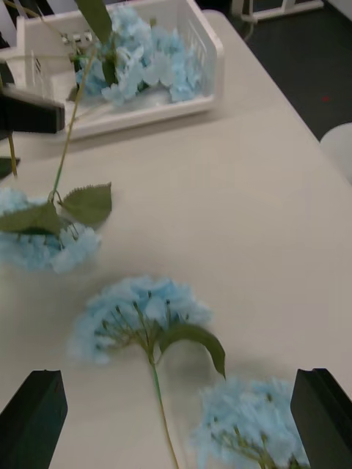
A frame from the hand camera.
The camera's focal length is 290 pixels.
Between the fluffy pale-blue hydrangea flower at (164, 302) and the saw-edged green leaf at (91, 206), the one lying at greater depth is the saw-edged green leaf.
